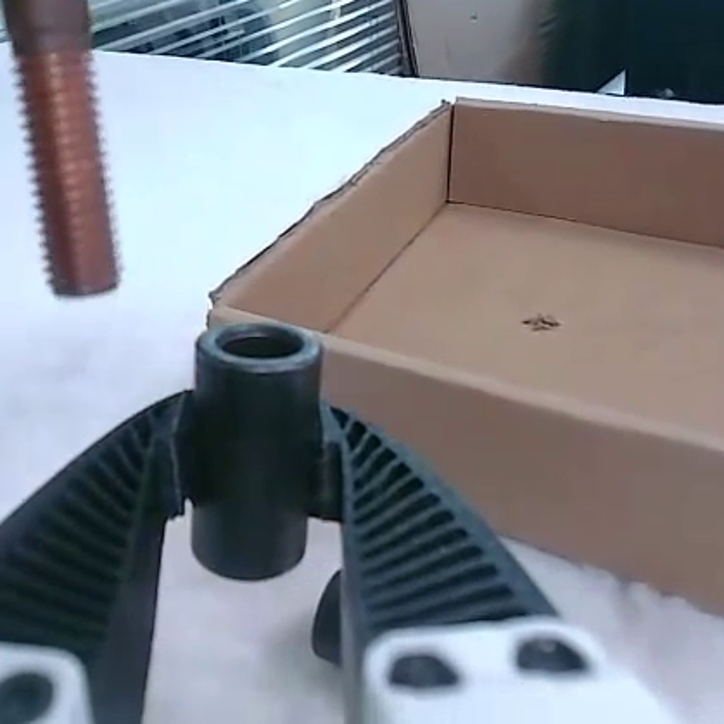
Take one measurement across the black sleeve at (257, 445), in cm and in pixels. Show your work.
Physical span ~ 4.0 cm
Opposite edges: (246, 324), (269, 577)
Apparent span = sqrt((269 - 246)**2 + (577 - 324)**2) = 254 px
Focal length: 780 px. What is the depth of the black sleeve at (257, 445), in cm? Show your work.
Distance from the camera = focal length * physical span / apparent span = 780 * 4.0 / 254 = 12.3 cm
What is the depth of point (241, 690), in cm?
15.3
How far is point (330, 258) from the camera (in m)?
0.240
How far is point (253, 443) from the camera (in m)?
0.114
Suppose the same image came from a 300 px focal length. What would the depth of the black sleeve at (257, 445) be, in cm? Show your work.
Distance from the camera = focal length * physical span / apparent span = 300 * 4.0 / 254 = 4.7 cm
